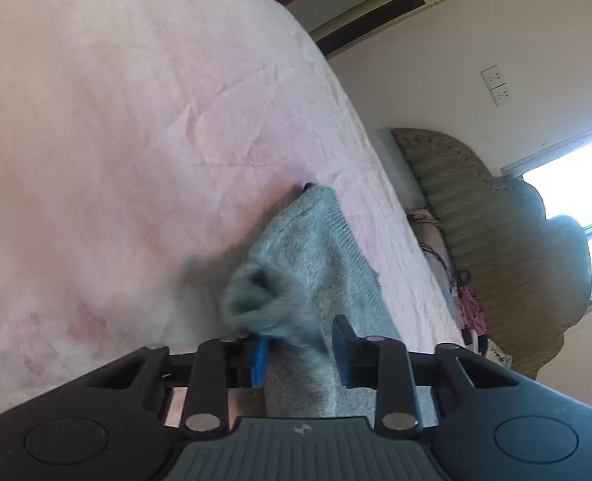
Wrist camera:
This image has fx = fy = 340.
### Can you tell how far the padded headboard at (500, 250) is from the camera? No need to be exact.
1412 millimetres.

### Find a small grey knit garment and give the pixel.
(329, 250)

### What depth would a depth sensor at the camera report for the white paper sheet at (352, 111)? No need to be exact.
This image doesn't seem to have a white paper sheet in it.

### depth of the surface at (320, 93)
No need to be exact.
491 millimetres.

### Taking 100 millimetres as the threshold, is the surface at (180, 179) beyond it from the camera? Write 1 for yes and 0 for no.
1

